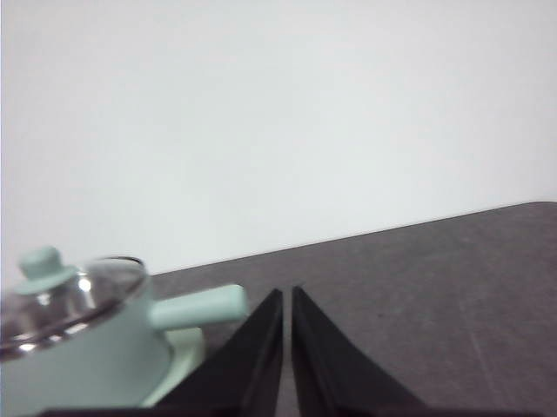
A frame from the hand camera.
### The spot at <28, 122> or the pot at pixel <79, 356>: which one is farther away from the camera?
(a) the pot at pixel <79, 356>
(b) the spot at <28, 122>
(b)

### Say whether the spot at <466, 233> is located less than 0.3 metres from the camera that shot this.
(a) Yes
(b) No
(b)

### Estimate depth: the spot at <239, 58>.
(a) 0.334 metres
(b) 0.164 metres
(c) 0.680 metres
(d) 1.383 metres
(c)

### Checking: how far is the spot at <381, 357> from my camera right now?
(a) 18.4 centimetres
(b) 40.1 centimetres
(b)

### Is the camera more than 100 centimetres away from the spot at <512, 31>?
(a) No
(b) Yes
(a)

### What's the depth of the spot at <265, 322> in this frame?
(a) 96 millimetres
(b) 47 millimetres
(a)

